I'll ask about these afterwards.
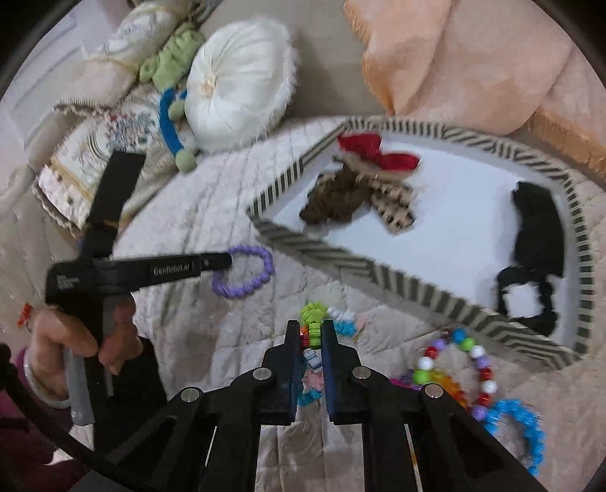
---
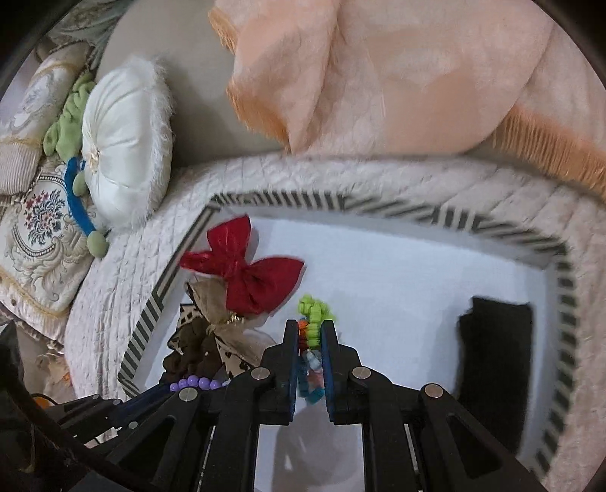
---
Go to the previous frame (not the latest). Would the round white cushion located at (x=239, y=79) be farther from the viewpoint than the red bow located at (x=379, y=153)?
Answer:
Yes
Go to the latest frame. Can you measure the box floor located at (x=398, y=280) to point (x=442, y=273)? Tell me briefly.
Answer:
My estimate is 0.033 m.
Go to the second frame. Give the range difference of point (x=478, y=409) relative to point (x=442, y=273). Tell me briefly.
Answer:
Around -0.071 m, I think.
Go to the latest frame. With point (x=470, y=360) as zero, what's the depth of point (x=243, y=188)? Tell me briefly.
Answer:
I'd say 0.197 m.
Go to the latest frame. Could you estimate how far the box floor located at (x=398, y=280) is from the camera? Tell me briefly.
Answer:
That's 0.155 m.
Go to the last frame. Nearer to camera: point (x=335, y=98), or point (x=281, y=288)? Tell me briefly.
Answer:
It's point (x=281, y=288).
